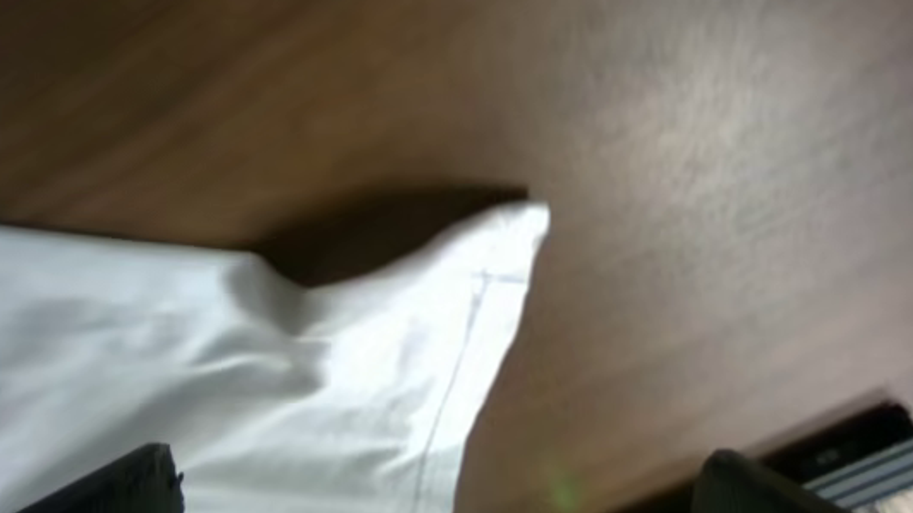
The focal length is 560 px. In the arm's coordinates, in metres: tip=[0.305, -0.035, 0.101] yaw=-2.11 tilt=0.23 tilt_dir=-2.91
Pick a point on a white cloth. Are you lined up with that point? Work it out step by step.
White cloth: at (88, 347)
Going straight down, the gripper lands at: (384, 188)
Error right in the image ≈ -0.114 m
Error up in the image ≈ -0.058 m
Image right, in the arm's axes = (cos(yaw), sin(yaw)) = (cos(-2.11), sin(-2.11)) = (-0.513, -0.858)
Image up, in the arm's axes = (-sin(yaw), cos(yaw)) = (0.858, -0.513)
Move = error right · image right + error up · image up = -0.114 · (-0.513, -0.858) + (-0.058) · (0.858, -0.513) = (0.009, 0.128) m
Goal = tip + move = (0.305, -0.035) + (0.009, 0.128) = (0.314, 0.093) m
Distance to move = √(0.009² + 0.128²) = 0.128 m
Lined up (within 0.02 m)? 0.128 ≥ 0.02, so no
